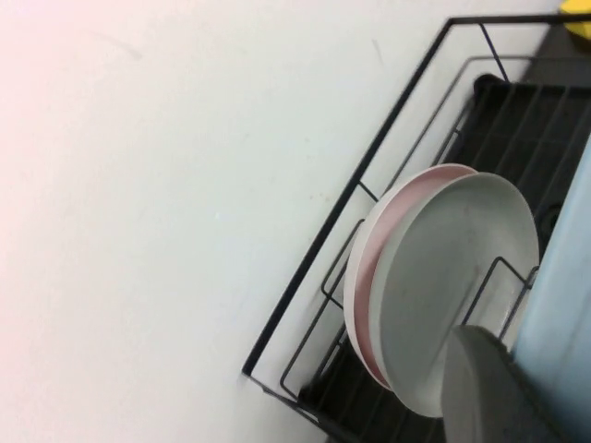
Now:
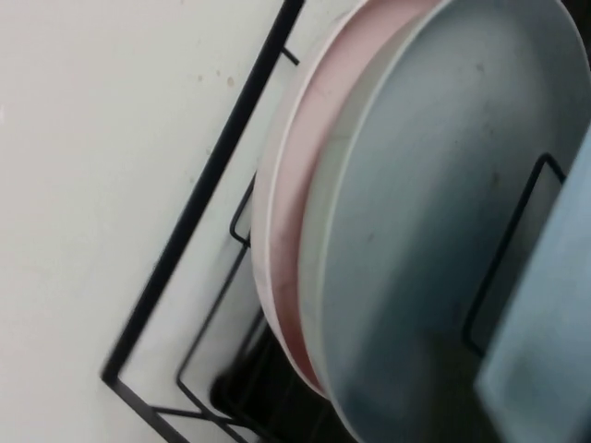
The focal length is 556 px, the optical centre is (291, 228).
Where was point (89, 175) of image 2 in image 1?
[248, 251]
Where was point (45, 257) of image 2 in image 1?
[222, 296]
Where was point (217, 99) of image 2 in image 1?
[318, 209]
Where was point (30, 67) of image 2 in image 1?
[230, 195]
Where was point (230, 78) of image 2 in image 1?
[326, 198]
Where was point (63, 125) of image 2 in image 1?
[240, 224]
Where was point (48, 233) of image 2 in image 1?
[225, 282]
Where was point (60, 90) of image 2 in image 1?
[241, 206]
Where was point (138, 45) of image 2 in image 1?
[280, 182]
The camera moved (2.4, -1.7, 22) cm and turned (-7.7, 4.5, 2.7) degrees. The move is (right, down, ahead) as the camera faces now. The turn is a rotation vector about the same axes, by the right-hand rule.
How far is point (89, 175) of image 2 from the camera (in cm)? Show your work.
In image 1: (248, 251)
Lens distortion: small
Corrected for the turn = (248, 251) rotated by (7.7, -4.5, -2.7) degrees = (203, 179)
Parallax in x = 203 − 89 = 114 px
Pixels from centre = 203 − 291 = -88 px
Depth = (focal length × move right − pixels from centre × move ahead) ÷ parallax = (556 × 2.4 − (-88) × 22) ÷ 114 = (1334.4 − (-1936)) ÷ 114 = 3270.4 ÷ 114 = 28.7 cm
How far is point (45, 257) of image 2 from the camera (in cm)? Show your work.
In image 1: (222, 296)
Lens distortion: small
Corrected for the turn = (222, 296) rotated by (7.7, -4.5, -2.7) degrees = (179, 226)
Parallax in x = 179 − 45 = 134 px
Pixels from centre = 179 − 291 = -112 px
Depth = (focal length × move right − pixels from centre × move ahead) ÷ parallax = (556 × 2.4 − (-112) × 22) ÷ 134 = (1334.4 − (-2464)) ÷ 134 = 3798.4 ÷ 134 = 28.3 cm
